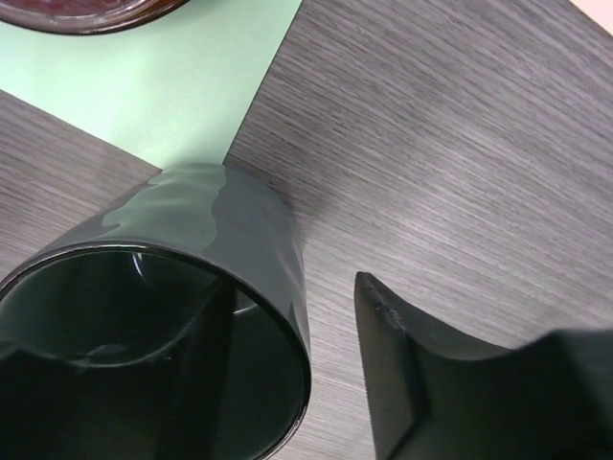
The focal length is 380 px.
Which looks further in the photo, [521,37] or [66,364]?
[521,37]

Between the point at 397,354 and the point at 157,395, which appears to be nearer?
the point at 157,395

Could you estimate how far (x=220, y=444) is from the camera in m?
0.106

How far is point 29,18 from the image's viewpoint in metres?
0.121

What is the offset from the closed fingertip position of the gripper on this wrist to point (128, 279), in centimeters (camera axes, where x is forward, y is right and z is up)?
(0.8, -7.2, -0.2)

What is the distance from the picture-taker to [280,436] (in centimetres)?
10.7

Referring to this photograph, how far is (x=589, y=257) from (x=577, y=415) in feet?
0.634

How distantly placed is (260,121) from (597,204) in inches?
6.39

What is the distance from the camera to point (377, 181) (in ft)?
0.560

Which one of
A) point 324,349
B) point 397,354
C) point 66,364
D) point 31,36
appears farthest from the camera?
point 324,349

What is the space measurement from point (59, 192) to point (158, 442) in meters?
0.147

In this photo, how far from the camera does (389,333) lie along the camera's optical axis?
88 mm

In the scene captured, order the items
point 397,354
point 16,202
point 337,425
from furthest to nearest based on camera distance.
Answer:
point 337,425
point 16,202
point 397,354

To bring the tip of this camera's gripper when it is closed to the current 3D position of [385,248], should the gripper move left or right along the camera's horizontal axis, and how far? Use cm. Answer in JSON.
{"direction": "right", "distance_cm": 4.2}

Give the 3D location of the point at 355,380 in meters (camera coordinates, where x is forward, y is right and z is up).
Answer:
(0.220, 0.028, -0.087)

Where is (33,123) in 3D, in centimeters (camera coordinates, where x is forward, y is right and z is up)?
(15.8, -11.7, 4.6)

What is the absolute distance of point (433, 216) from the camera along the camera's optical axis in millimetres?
178

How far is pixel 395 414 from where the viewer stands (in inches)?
3.29

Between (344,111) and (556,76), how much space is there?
0.289 feet

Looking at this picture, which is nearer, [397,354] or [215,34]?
[397,354]

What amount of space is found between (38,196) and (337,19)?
15.3 cm

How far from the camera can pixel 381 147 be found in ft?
0.539

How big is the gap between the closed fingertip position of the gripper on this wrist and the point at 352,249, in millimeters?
45

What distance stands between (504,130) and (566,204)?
0.051 metres

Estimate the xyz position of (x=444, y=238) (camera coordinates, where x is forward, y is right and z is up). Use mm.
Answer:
(183, 67, -3)

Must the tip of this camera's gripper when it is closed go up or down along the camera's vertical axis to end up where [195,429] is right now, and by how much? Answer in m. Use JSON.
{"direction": "down", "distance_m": 0.026}

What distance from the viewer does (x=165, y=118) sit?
0.157 m
